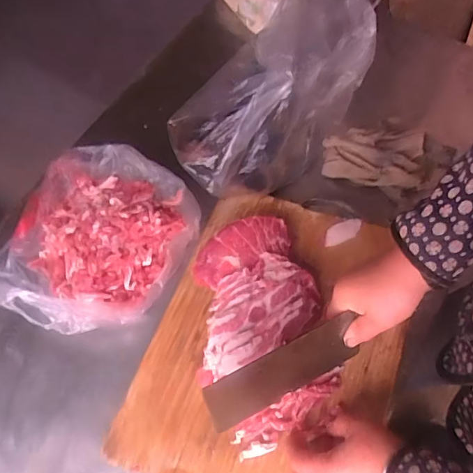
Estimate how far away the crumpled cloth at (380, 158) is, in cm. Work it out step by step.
Opposite edges: (323, 155), (425, 162)
True size ≈ 15.5 cm
Apparent size = √((425 - 323)² + (162 - 155)²) = 102 px
Focal length ≈ 450 px
Depth = focal length × true size / apparent size = 450 × 15.5 / 102 = 68.4 cm
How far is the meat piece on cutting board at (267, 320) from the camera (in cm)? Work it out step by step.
Opposite edges: (217, 231), (272, 451)
True size ≈ 27.7 cm
Apparent size = √((272 - 217)² + (451 - 231)²) = 227 px
Depth = focal length × true size / apparent size = 450 × 27.7 / 227 = 54.9 cm
